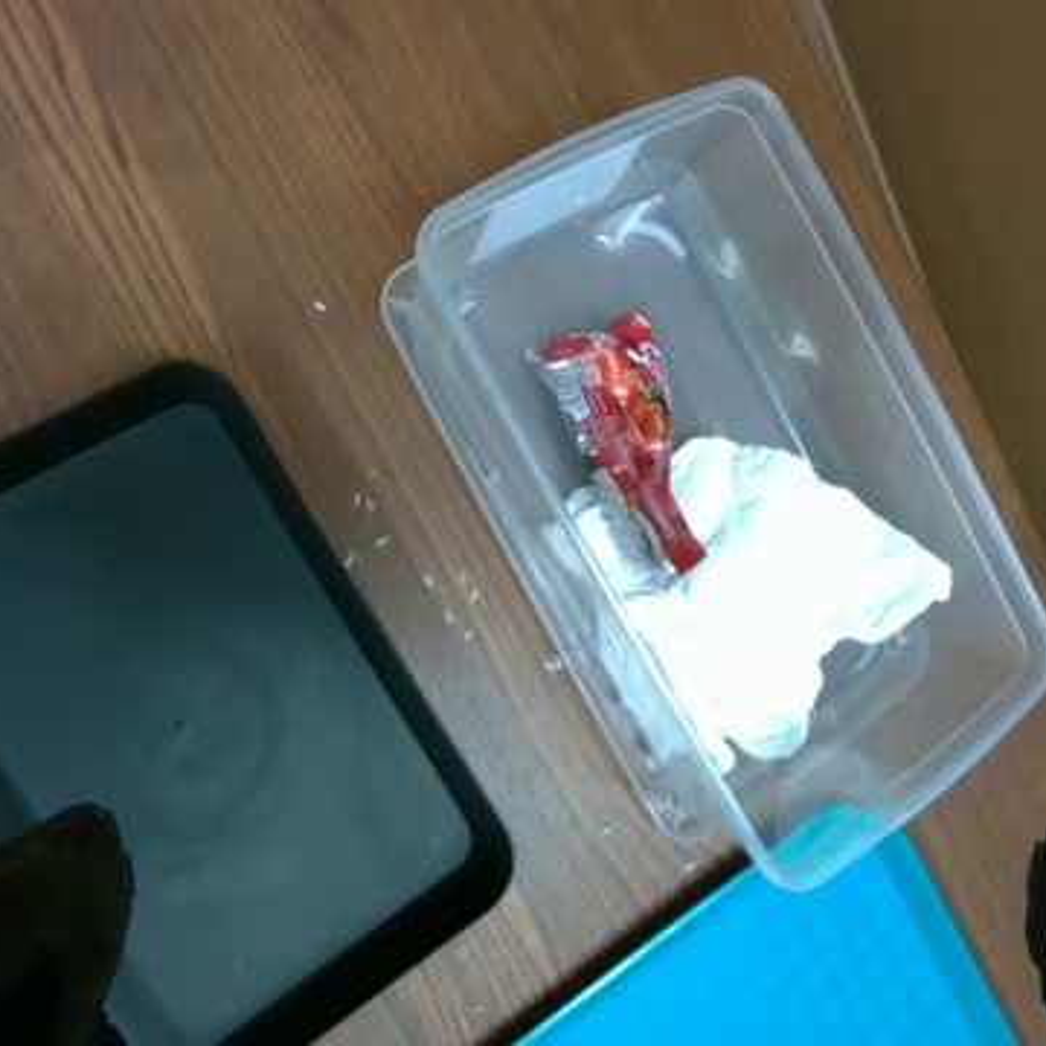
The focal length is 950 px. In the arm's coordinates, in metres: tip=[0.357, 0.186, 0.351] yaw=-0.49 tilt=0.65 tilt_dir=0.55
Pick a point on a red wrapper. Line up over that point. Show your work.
Red wrapper: pixel (602, 364)
Going straight down, the gripper lands at: (300, 668)
Error right in the image ≈ 0.138 m
Error up in the image ≈ 0.149 m
Image right, in the arm's axes = (cos(yaw), sin(yaw)) = (cos(-0.49), sin(-0.49)) = (0.882, -0.471)
Image up, in the arm's axes = (-sin(yaw), cos(yaw)) = (0.471, 0.882)
Move = error right × image right + error up × image up = 0.138 × (0.882, -0.471) + 0.149 × (0.471, 0.882) = (0.192, 0.066) m
New position = tip + move = (0.357, 0.186) + (0.192, 0.066) = (0.549, 0.252) m
Length of the move = √(0.192² + 0.066²) = 0.203 m
Lined up before the move (within 0.02 m)? 0.203 ≥ 0.02, so no
